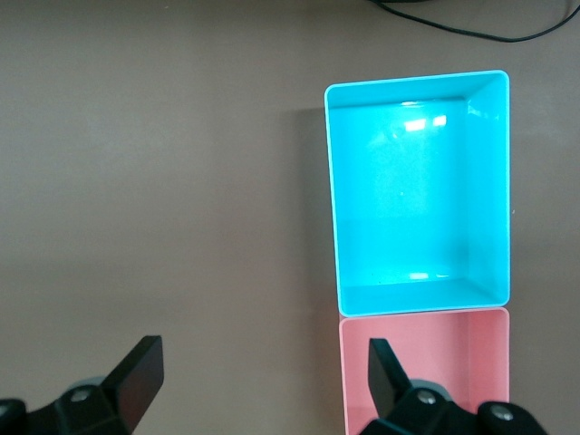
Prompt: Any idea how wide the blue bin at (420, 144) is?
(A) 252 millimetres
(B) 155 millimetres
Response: (A)

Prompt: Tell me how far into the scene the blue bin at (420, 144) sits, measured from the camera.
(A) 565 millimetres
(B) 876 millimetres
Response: (A)

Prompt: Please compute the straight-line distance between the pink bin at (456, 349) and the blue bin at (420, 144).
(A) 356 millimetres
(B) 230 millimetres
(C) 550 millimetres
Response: (A)

